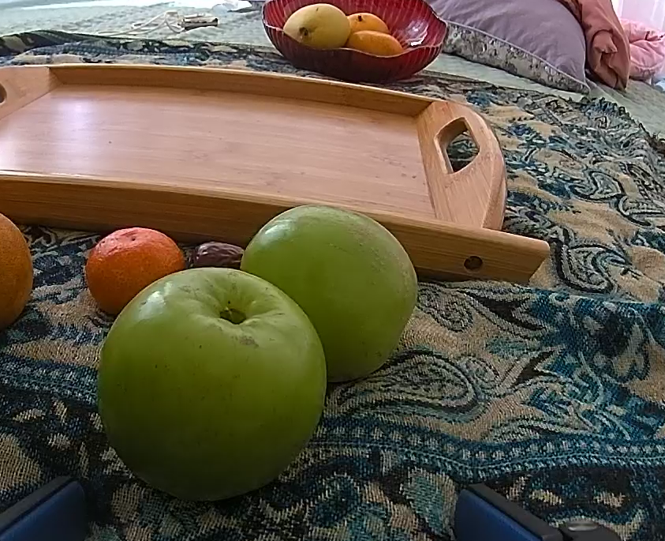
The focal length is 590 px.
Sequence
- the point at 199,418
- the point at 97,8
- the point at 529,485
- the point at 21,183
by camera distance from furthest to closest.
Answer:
the point at 97,8, the point at 21,183, the point at 529,485, the point at 199,418

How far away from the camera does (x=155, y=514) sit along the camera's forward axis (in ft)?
0.442

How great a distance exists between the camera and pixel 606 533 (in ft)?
0.262

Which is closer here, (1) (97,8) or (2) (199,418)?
(2) (199,418)

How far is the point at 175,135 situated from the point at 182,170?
61mm

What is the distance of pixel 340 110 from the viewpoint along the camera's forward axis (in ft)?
1.452

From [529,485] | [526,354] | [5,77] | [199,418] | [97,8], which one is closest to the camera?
[199,418]

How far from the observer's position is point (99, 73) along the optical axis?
0.453 m

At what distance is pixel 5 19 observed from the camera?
1.094 metres

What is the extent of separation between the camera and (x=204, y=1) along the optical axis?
4.535 ft

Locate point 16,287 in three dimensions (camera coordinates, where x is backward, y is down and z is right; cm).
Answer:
(-17.4, 0.3, -10.4)

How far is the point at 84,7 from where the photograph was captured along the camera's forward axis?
1.275 metres

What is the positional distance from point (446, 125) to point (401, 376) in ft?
0.811

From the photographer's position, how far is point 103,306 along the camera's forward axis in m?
0.198

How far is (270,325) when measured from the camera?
134 millimetres

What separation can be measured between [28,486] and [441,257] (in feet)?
0.591

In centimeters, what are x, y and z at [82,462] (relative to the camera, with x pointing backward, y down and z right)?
(-14.4, 5.1, -6.8)

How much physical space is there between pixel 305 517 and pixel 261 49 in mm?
631

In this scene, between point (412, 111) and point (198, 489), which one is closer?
point (198, 489)

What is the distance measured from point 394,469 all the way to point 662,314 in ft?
0.444

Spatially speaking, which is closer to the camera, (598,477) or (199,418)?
(199,418)

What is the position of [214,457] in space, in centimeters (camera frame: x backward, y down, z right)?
(-12.3, 4.1, -2.6)

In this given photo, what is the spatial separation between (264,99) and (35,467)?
1.188 ft
